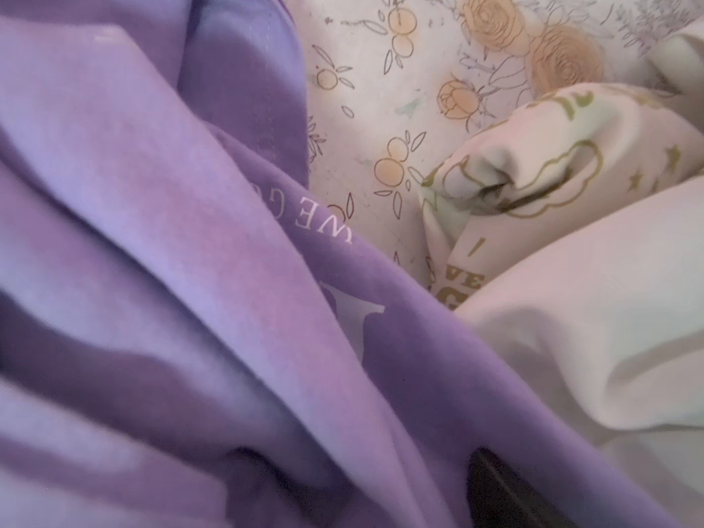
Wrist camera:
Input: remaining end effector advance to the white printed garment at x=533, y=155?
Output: Around 3.9 centimetres
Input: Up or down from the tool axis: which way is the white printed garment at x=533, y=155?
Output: Up
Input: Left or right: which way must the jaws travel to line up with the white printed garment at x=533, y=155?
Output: Right
